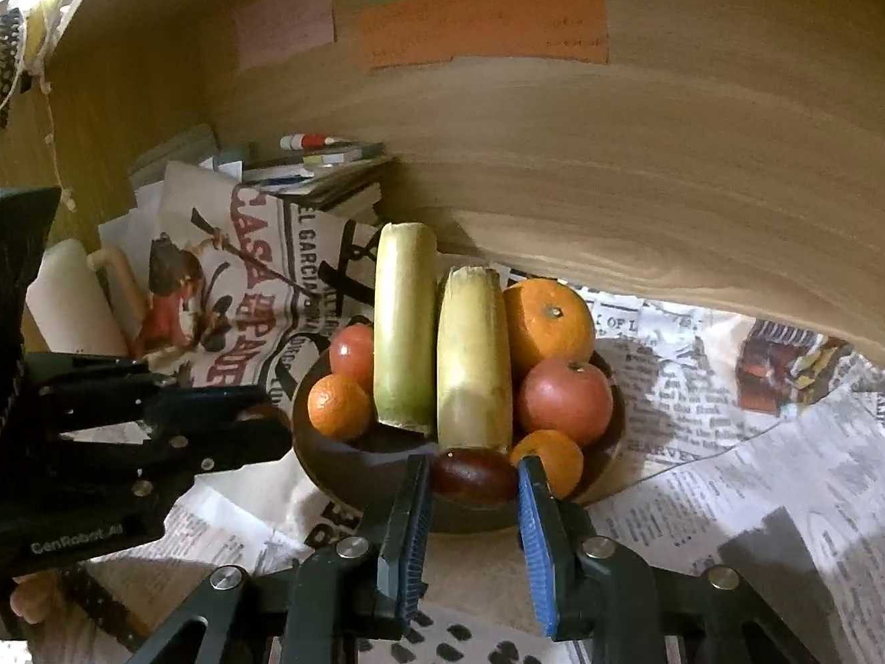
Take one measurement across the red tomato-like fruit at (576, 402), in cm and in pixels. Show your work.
True span ≈ 4.7 cm
Endpoints: (521, 387), (611, 412)
Span in pixels = √((611 - 521)² + (412 - 387)²) = 93 px
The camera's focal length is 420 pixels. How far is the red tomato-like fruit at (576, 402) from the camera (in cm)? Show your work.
Distance from the camera = focal length × true span / span in pixels = 420 × 4.7 / 93 = 21.2 cm
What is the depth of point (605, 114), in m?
0.241
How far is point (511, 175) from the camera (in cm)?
30.5
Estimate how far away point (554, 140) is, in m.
0.271
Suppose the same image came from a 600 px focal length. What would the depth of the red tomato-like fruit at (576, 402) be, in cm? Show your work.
Distance from the camera = focal length × true span / span in pixels = 600 × 4.7 / 93 = 30.3 cm
